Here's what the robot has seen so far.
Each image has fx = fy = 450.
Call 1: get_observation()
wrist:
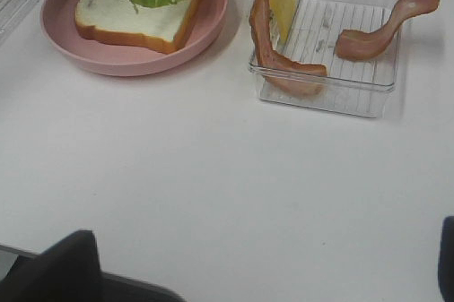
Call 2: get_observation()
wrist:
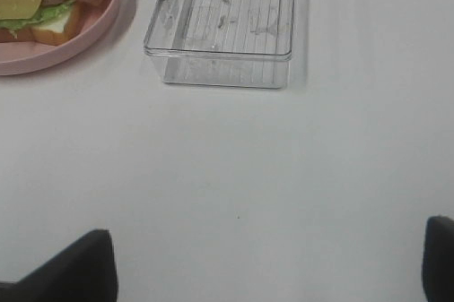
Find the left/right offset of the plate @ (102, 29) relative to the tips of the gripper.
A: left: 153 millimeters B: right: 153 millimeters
A: left: 153 millimeters
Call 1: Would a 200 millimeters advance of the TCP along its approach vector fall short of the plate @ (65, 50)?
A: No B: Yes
B: Yes
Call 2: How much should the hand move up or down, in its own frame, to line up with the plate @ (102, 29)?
up: 13 millimeters
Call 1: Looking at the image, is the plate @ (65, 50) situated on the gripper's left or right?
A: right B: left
B: left
